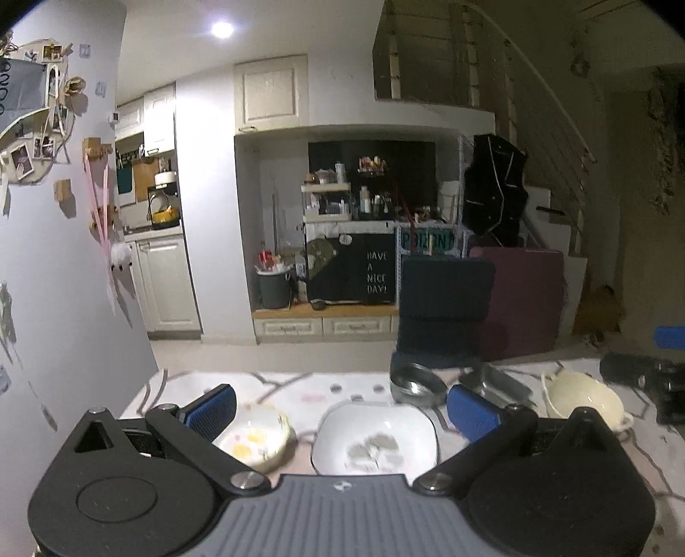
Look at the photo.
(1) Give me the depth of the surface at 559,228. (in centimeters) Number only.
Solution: 188.7
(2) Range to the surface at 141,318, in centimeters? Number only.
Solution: 106.0
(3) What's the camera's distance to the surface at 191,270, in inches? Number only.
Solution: 83.1
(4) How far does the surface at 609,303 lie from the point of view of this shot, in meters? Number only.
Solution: 2.257
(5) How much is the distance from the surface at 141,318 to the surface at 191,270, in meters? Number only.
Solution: 1.140
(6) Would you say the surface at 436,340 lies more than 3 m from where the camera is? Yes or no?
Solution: No
